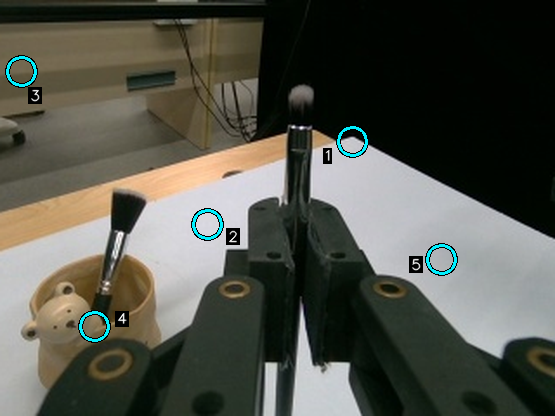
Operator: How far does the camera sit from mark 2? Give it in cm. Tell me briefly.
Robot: Approximately 43.7 centimetres.
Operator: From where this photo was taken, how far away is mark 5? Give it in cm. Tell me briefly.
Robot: That's 45.3 centimetres.
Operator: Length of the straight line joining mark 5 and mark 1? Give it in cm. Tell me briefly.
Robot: Best guess: 30.3 centimetres.
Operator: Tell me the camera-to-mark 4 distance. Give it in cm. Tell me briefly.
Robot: Roughly 22.0 centimetres.
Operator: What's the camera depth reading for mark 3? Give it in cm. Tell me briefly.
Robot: 116.3 centimetres.
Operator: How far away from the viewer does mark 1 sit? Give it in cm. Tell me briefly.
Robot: 69.0 centimetres from the camera.
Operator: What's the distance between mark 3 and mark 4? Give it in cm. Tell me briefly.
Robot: Close to 129.6 centimetres.
